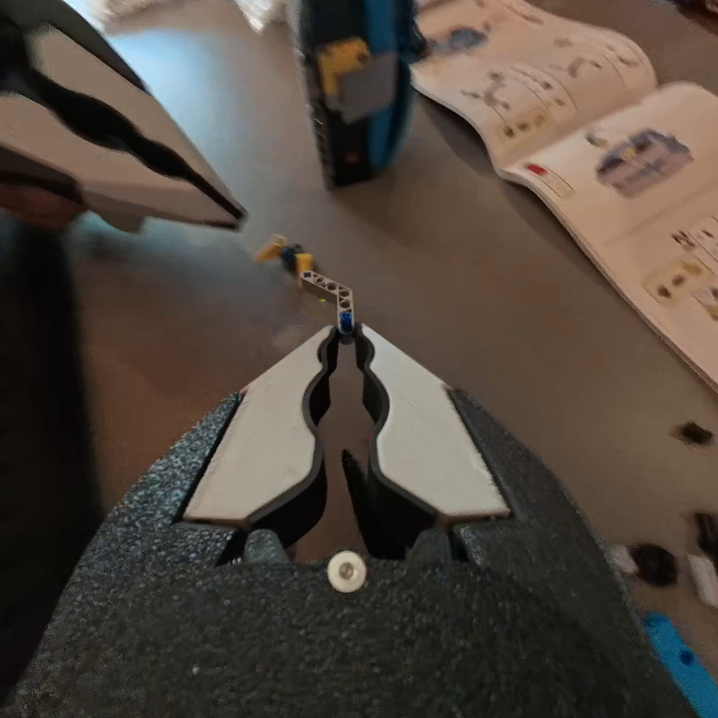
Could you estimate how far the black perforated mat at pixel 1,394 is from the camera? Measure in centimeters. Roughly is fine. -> 17
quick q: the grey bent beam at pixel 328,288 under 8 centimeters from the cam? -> No
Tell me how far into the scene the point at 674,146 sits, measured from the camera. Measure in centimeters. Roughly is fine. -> 20
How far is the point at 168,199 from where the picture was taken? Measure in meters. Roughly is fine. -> 0.15
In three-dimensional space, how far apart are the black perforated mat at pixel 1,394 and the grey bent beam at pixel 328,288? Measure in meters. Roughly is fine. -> 0.19
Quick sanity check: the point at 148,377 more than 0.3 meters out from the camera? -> No
